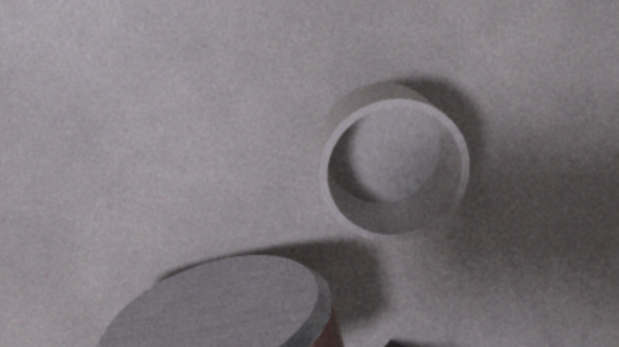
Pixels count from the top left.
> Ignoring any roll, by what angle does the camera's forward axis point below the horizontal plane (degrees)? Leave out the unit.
69
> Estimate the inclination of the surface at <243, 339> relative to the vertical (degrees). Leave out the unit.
0
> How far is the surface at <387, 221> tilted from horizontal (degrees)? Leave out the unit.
87
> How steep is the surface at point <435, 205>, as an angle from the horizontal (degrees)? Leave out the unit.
87
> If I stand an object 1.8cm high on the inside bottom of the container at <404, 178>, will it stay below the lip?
yes
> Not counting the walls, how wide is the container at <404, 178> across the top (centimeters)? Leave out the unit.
4.8
